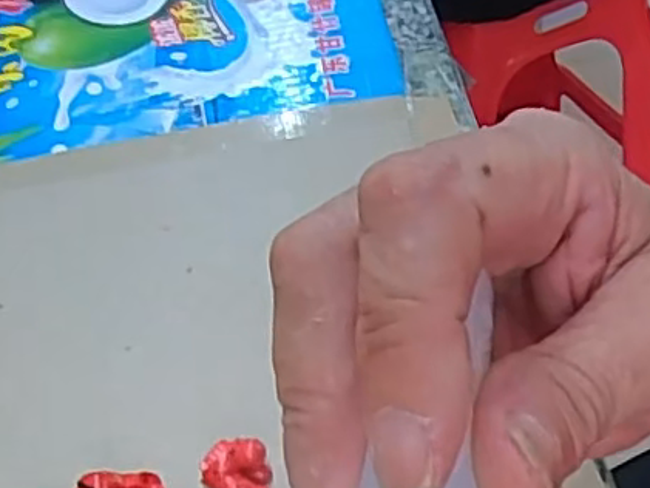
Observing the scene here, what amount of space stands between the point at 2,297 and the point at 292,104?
0.150 meters

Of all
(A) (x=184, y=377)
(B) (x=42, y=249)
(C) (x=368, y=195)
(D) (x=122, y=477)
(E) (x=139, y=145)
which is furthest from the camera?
(E) (x=139, y=145)

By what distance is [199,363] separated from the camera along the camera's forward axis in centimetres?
32.9

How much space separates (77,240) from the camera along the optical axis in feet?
1.253

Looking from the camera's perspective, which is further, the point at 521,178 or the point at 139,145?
the point at 139,145

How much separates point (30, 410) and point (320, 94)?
0.192 m

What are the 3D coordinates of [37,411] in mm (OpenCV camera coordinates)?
(-95, 55, 319)

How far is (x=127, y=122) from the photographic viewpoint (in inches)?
16.97

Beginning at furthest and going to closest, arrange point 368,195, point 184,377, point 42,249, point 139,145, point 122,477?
point 139,145, point 42,249, point 184,377, point 122,477, point 368,195

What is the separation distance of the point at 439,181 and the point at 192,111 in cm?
30.8

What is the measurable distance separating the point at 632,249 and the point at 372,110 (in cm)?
26.0

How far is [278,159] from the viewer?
0.402m

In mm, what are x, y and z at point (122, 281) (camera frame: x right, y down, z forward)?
(-78, 14, 362)

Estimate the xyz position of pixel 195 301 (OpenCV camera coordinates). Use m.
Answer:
(-0.048, 0.021, 0.350)

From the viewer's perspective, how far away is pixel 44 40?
489mm

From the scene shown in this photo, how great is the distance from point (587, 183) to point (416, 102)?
0.266m

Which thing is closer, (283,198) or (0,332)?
(0,332)

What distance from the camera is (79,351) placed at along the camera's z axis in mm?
340

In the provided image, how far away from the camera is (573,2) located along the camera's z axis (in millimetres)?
935

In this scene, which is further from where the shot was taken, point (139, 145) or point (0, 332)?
point (139, 145)

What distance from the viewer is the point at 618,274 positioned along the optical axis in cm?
16.7

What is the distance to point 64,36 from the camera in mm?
490

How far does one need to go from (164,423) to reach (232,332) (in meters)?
0.042
